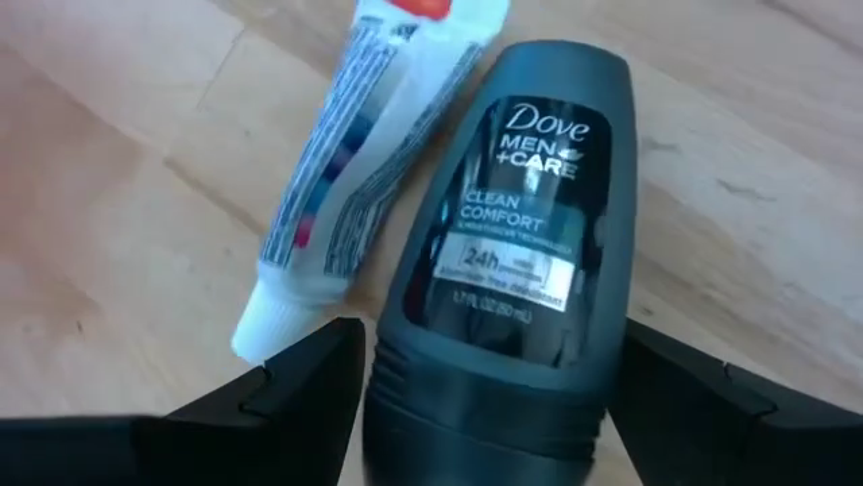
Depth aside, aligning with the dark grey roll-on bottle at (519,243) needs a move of 0.2 inches right and 1.2 inches up.
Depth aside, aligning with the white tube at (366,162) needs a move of 1.0 inches left and 1.6 inches up.
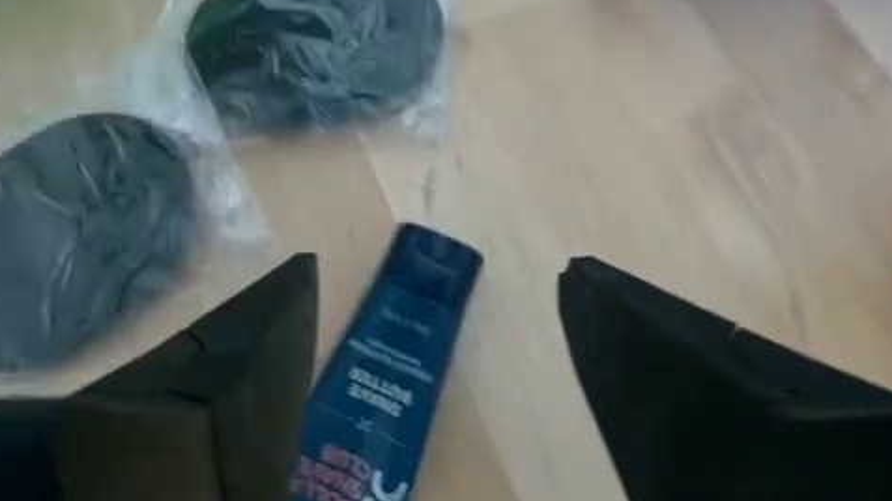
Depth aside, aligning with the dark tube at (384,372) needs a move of 0.4 inches left and 2.1 inches down.
